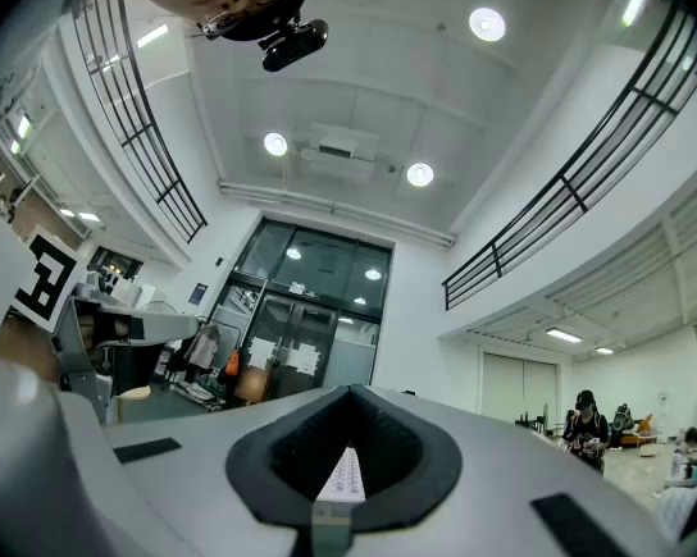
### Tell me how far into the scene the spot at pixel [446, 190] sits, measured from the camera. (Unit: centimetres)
471.6 centimetres

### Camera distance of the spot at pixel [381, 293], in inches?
183.3 inches

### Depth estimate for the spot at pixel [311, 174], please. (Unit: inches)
206.5 inches

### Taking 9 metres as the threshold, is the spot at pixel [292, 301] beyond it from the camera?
no

